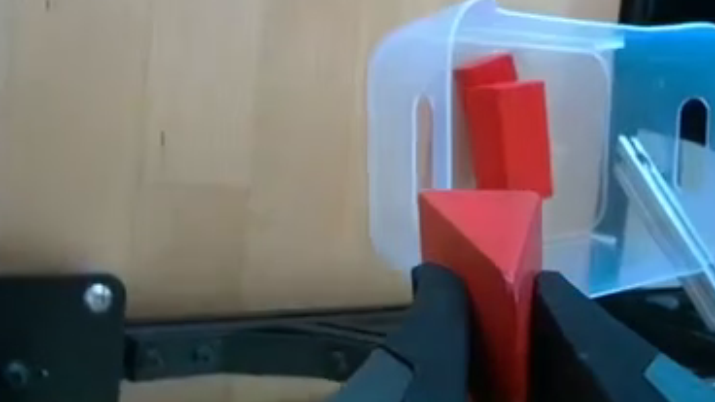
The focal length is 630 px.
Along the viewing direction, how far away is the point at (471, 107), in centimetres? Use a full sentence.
Relative to the camera, the point at (471, 107) sits at a depth of 31.4 cm.

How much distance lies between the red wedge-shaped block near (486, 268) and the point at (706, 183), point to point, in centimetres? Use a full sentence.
In the real scene, the red wedge-shaped block near (486, 268) and the point at (706, 183) are separated by 33.4 cm, point to point.

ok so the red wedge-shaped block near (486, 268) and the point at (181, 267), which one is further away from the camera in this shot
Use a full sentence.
For the red wedge-shaped block near (486, 268) versus the point at (181, 267), the deeper object is the point at (181, 267).

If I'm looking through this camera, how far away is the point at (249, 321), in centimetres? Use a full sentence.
In camera coordinates, the point at (249, 321) has a depth of 28.9 cm.

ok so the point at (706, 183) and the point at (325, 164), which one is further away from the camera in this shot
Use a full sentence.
For the point at (706, 183) versus the point at (325, 164), the deeper object is the point at (706, 183).

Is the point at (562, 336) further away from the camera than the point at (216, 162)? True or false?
false

